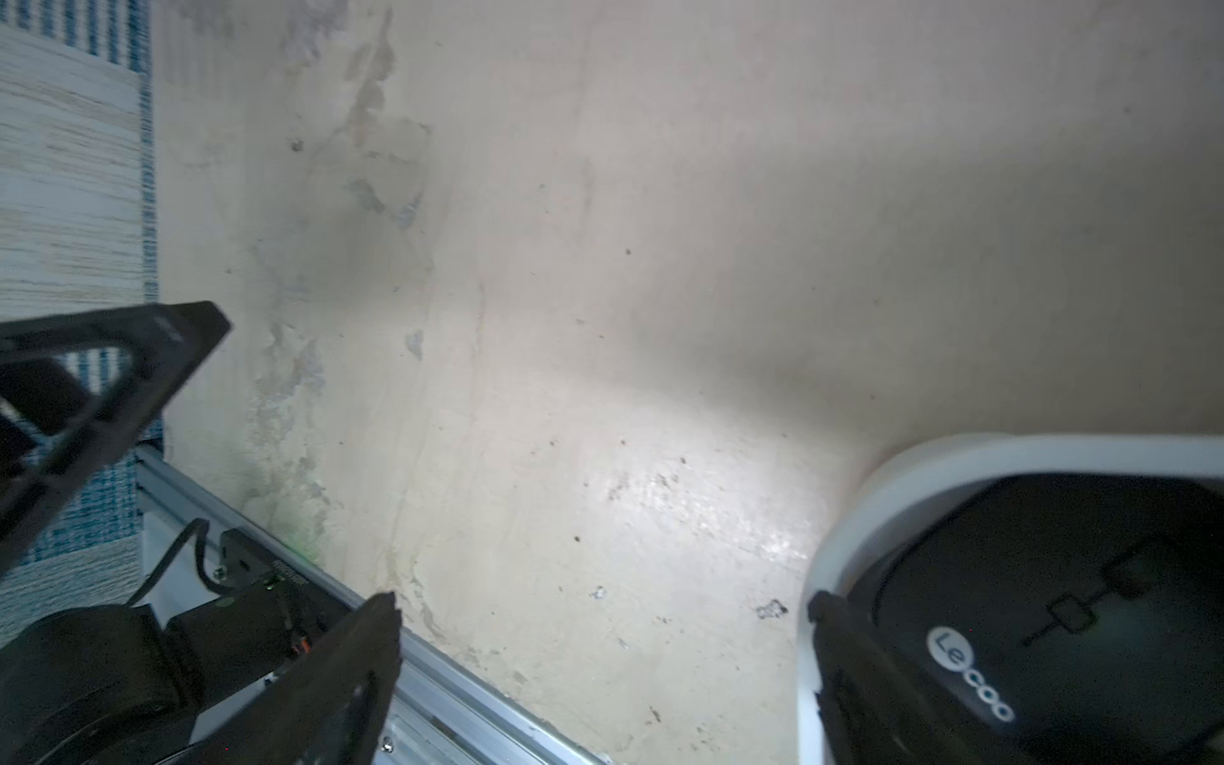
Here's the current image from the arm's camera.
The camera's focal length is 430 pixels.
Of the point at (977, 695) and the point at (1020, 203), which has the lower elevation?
The point at (1020, 203)
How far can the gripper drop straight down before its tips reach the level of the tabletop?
98 millimeters
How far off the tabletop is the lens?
178 millimeters
